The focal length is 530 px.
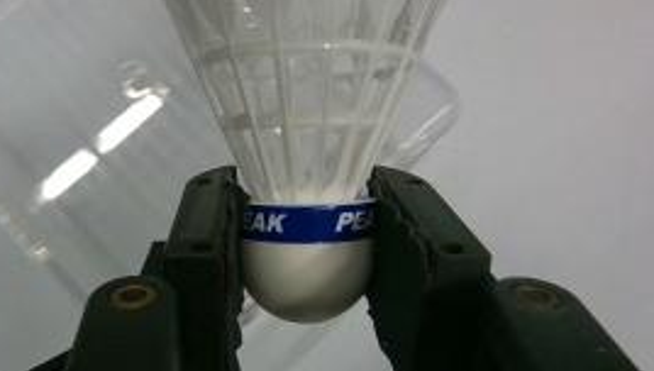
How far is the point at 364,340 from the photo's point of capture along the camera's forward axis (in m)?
0.27

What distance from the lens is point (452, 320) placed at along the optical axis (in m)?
0.08

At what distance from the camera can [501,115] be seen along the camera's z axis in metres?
0.30

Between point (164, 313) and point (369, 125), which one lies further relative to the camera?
point (369, 125)

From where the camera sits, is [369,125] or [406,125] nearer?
[369,125]

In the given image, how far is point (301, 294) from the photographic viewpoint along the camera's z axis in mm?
91

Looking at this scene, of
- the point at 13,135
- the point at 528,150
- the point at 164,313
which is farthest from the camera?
the point at 528,150

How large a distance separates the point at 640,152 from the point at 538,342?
0.28 metres

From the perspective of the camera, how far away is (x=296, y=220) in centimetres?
8.9

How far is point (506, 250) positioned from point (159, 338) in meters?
0.25

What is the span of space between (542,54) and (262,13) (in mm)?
267

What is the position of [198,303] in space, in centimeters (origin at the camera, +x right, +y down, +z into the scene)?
(-1.9, 1.7, 7.5)

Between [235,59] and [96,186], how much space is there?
20.3 centimetres

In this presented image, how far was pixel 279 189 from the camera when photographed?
8.9cm

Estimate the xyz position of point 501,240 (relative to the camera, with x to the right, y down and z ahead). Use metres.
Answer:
(0.088, 0.029, 0.287)

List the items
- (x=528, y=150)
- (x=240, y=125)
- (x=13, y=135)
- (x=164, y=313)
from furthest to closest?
(x=528, y=150)
(x=13, y=135)
(x=240, y=125)
(x=164, y=313)

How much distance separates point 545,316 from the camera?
0.231 feet

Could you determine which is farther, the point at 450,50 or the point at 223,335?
the point at 450,50

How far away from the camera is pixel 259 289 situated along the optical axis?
0.09 m

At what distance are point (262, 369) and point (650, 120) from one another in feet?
0.81

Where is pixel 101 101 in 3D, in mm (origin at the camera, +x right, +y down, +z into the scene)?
(-116, -44, 260)

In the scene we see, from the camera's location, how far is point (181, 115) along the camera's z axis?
26.6 cm

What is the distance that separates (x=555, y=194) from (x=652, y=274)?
0.07 m
